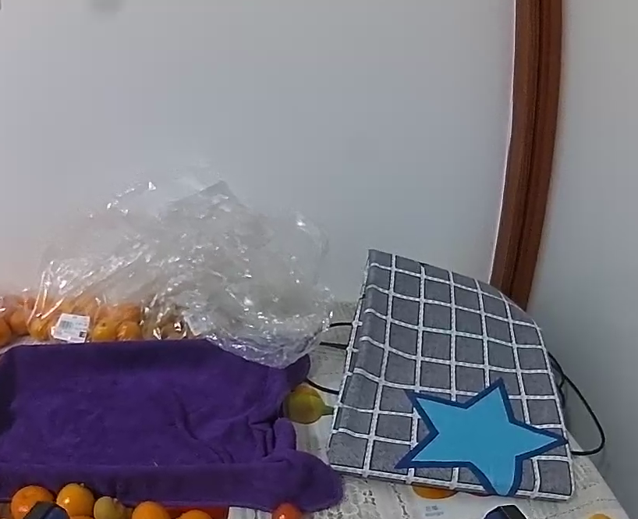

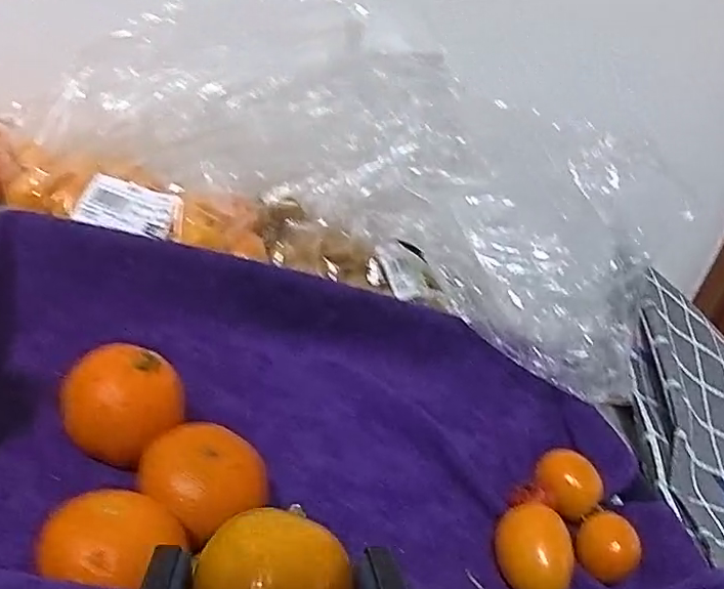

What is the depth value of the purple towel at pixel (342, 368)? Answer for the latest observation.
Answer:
32.4 cm
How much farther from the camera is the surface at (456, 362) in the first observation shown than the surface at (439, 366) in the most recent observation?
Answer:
15.6 cm
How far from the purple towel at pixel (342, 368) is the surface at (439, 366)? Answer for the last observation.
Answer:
6.5 cm
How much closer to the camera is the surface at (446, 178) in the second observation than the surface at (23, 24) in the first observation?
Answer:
11.9 cm
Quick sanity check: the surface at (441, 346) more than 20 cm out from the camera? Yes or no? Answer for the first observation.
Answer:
yes
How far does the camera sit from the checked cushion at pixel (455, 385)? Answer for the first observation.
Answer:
48.8 cm
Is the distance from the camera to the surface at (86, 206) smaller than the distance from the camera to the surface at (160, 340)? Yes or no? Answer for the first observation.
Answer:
no
